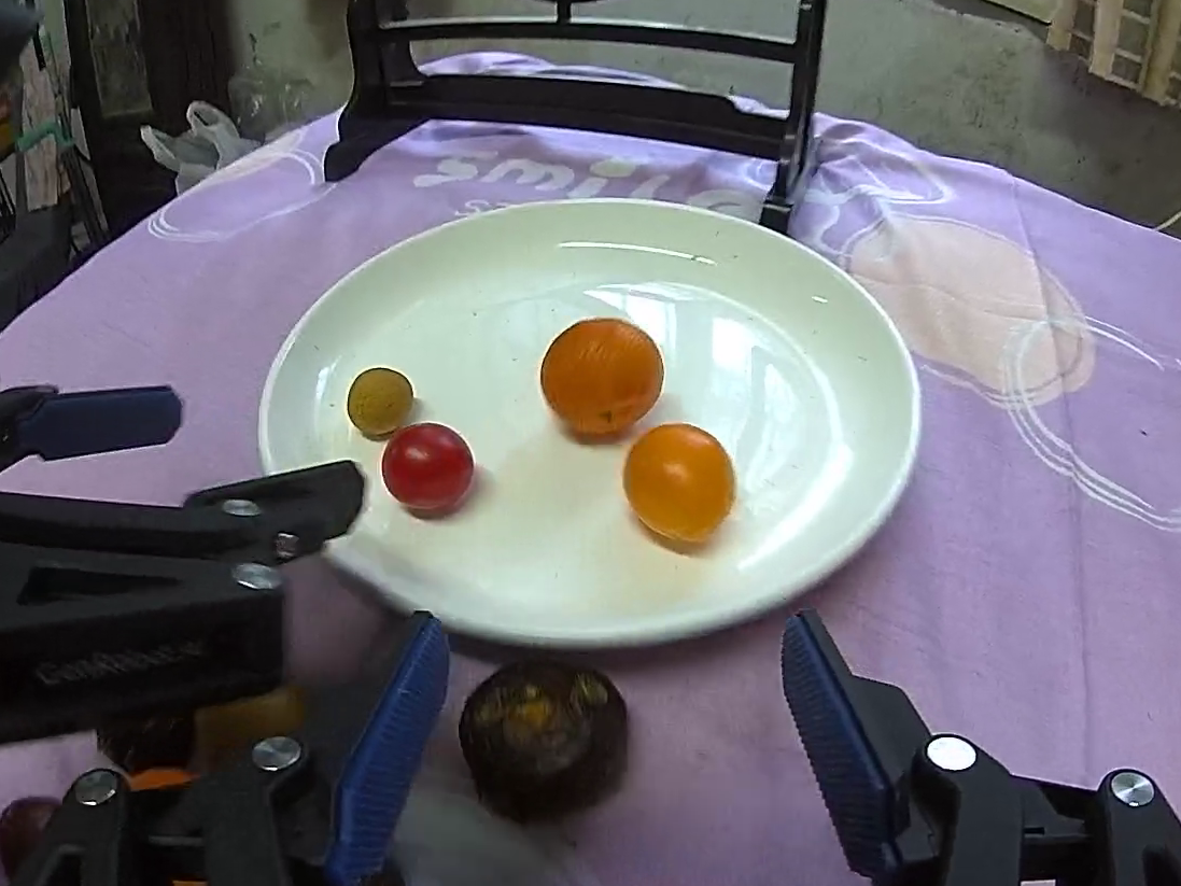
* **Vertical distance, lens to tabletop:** 18.9 cm
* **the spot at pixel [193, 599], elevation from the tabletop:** 11.3 cm
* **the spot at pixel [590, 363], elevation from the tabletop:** 3.7 cm
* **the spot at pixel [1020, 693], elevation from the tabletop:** 0.0 cm
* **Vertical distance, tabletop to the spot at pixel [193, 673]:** 10.0 cm
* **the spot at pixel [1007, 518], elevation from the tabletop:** 0.0 cm
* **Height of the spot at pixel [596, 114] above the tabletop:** 2.6 cm
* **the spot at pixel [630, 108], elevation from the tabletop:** 3.4 cm
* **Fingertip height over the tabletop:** 6.8 cm
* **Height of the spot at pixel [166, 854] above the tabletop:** 11.3 cm
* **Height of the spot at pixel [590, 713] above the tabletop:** 2.3 cm
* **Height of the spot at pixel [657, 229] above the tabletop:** 1.6 cm
